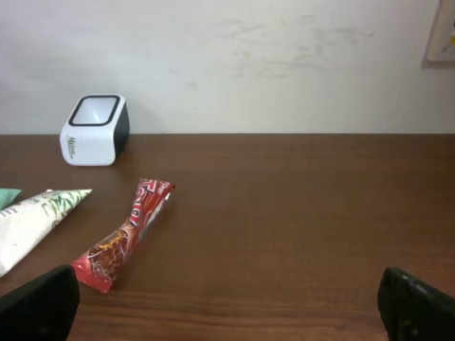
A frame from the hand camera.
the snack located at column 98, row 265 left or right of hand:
left
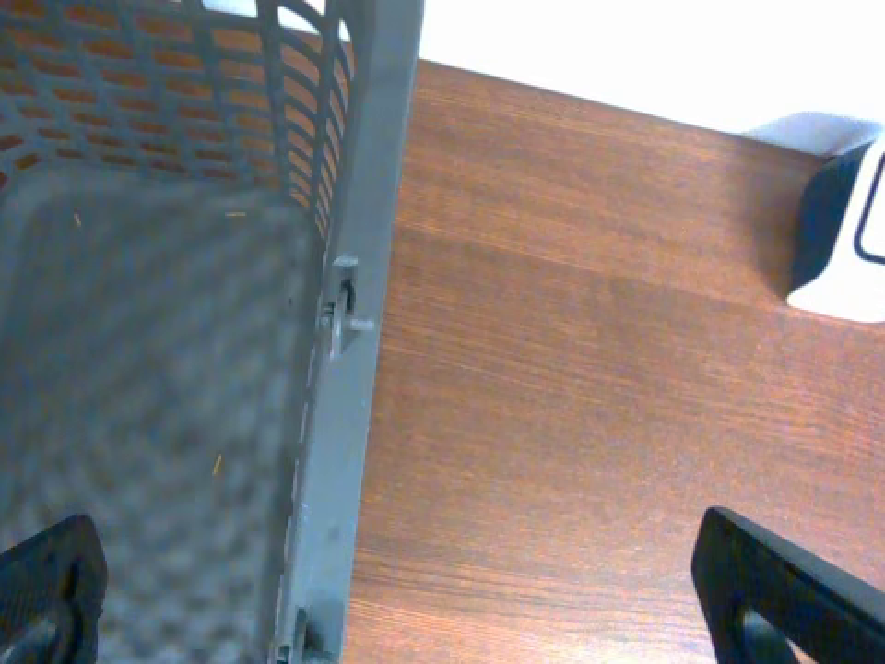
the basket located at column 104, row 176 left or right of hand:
left
